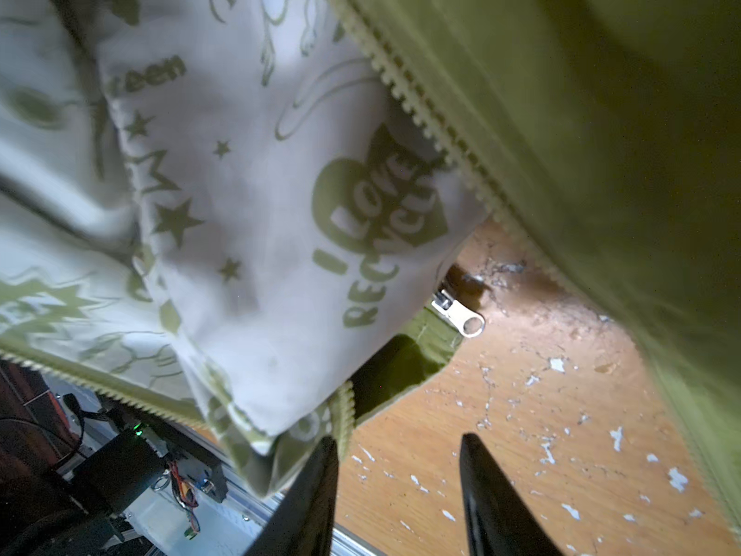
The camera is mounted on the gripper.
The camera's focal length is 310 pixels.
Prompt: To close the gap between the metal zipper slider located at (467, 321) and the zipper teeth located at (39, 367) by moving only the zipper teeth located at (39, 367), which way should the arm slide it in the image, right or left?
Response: right

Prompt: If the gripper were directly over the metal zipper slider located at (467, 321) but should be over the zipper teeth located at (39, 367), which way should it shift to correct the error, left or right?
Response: left

